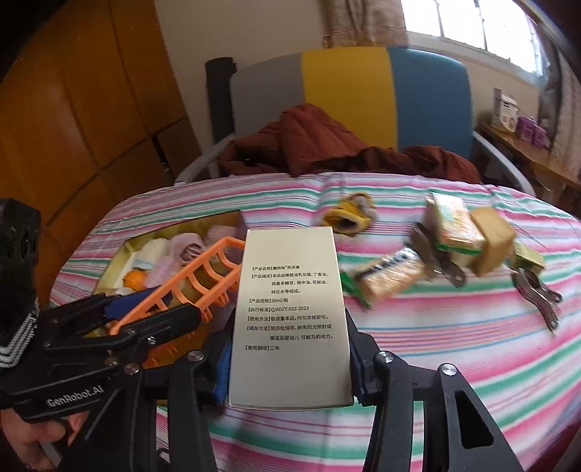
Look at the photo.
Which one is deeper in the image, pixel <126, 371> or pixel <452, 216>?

From the camera's viewpoint, the farther of pixel <452, 216> and pixel <126, 371> is pixel <452, 216>.

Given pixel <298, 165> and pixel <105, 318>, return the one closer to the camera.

Comparing how far pixel <298, 165> and pixel <105, 318> are from the camera, the nearer is pixel <105, 318>.

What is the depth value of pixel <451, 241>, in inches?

From the lens, pixel <451, 241> is about 7.7 inches away.

